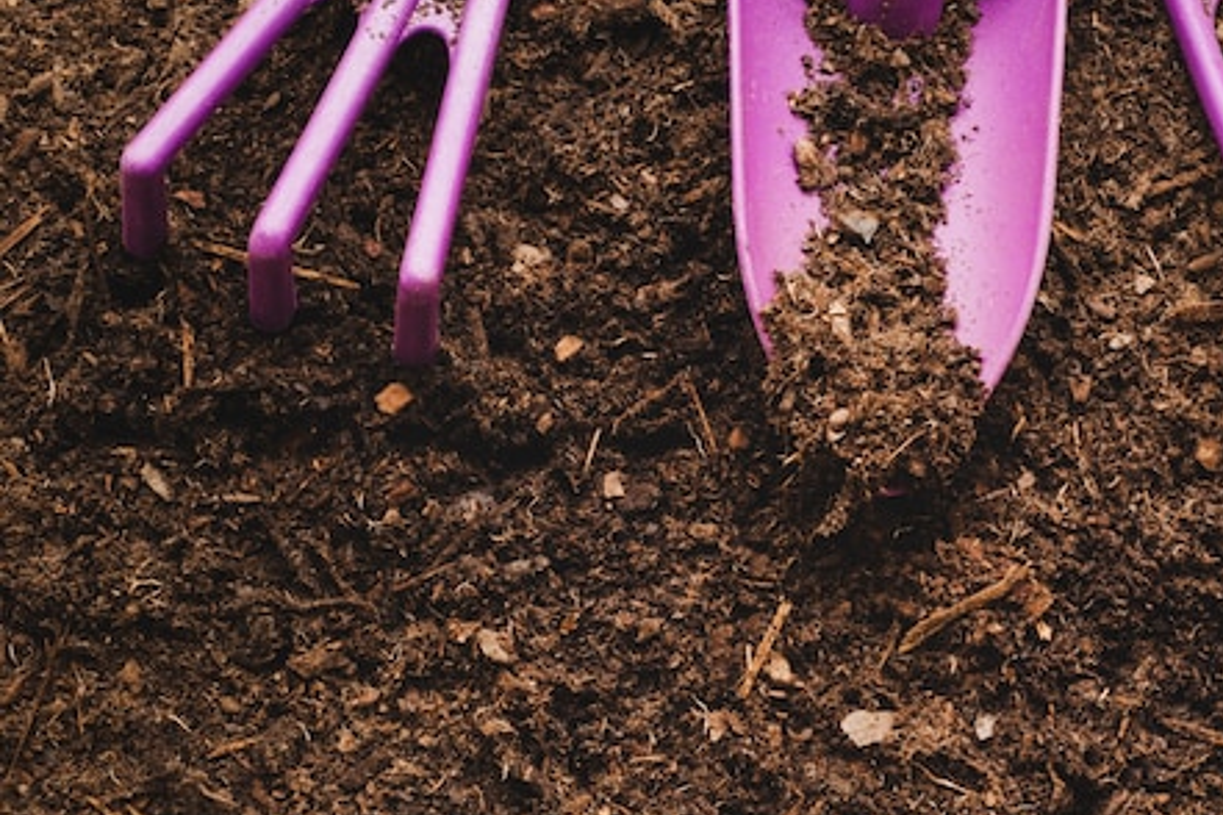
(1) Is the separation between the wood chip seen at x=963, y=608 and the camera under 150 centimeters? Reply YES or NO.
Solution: YES
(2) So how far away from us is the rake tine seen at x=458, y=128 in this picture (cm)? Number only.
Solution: 62.2
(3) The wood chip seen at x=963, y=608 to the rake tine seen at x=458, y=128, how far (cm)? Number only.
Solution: 16.2
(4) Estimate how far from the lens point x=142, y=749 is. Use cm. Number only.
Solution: 63.9
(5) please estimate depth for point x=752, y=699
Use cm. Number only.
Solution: 64.1
